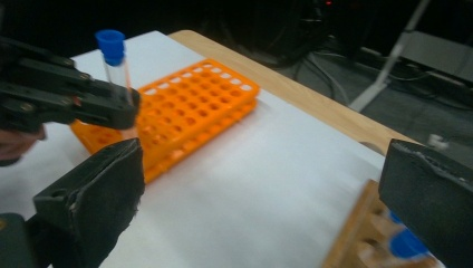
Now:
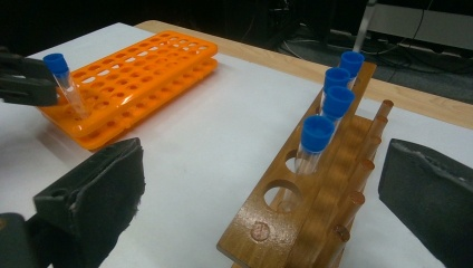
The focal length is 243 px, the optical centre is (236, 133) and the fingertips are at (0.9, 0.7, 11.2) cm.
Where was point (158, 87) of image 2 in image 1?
[200, 131]
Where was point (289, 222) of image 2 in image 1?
out of view
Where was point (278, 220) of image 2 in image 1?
out of view
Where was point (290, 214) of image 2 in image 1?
out of view
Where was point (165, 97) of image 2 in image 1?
[203, 139]
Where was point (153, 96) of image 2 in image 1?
[194, 138]
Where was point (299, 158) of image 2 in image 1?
out of view
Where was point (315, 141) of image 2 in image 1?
out of view
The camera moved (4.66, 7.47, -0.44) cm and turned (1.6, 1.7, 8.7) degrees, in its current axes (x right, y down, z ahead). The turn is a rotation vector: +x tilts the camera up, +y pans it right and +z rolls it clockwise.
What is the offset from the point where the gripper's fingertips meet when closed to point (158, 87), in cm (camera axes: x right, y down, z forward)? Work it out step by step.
In image 1: (200, 131)
Lens distortion: small
With the camera's turn undone = (200, 131) rotated by (-1.6, -1.7, -8.7) degrees = (193, 144)
Shift in y = 144 - 87 = 57 px
Pixels from centre = 144 - 133 = 11 px
Depth = (focal length * move down - pixels from centre * move ahead) / shift = (243 * 7.47 - 11 * (-0.44)) / 57 = (1815.21 - (-4.84)) / 57 = 1820.05 / 57 = 31.9 cm
Right of the camera = (x - centre x) * depth / focal length = (158 - 236) * 31.9 / 243 = -10.2 cm
Down from the camera = (y - centre y) * depth / focal length = (87 - 133) * 31.9 / 243 = -6.0 cm
Offset = (right, down, depth) - fingertips = (-10.2, -6.0, 31.9) - (0.9, 0.7, 11.2) = (-11.1, -6.7, 20.7) cm
Between the fingers? no
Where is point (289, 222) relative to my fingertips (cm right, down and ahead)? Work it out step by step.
In image 1: out of view, so can't triangulate
Estimated depth ≈ 13.2 cm
Right of the camera = (x - centre x) * depth / focal length = (289 - 236) * 13.2 / 243 = 2.9 cm
Down from the camera = (y - centre y) * depth / focal length = (222 - 133) * 13.2 / 243 = 4.8 cm
Offset = (right, down, depth) - fingertips = (2.9, 4.8, 13.2) - (0.9, 0.7, 11.2) = (2.0, 4.1, 2.0) cm
Between the fingers? no
